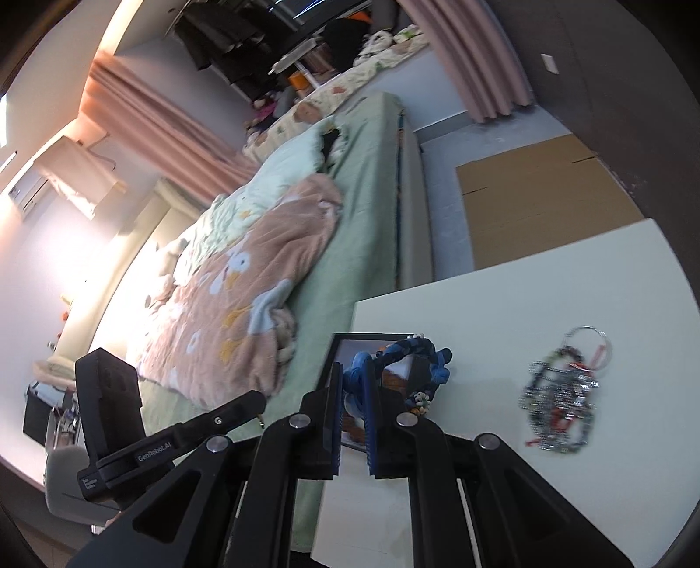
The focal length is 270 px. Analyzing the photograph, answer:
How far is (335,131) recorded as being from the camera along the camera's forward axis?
845mm

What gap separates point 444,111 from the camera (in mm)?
1274

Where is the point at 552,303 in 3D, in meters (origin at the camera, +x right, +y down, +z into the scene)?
(0.208, 0.003, 0.219)

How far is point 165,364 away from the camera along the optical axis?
800mm

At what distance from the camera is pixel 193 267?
46.35 inches

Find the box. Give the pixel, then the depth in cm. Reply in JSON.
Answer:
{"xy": [350, 343], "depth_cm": 30.9}

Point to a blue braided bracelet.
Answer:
(420, 354)

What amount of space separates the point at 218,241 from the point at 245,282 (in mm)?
701

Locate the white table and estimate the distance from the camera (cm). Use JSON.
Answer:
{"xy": [569, 280], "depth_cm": 21.5}

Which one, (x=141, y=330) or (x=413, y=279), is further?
(x=141, y=330)

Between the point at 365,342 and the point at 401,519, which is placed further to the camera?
the point at 365,342

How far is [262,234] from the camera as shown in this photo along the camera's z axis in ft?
1.910

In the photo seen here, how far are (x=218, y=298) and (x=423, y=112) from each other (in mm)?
1558

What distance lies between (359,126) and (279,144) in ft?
3.262

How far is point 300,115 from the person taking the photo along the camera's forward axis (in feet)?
4.692

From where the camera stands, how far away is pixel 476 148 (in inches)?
44.81

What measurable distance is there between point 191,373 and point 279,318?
0.855 ft

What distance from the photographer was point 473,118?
1159 millimetres

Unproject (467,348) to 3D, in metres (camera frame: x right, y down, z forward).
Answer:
(0.123, 0.052, 0.262)

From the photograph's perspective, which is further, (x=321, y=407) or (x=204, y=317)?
(x=204, y=317)
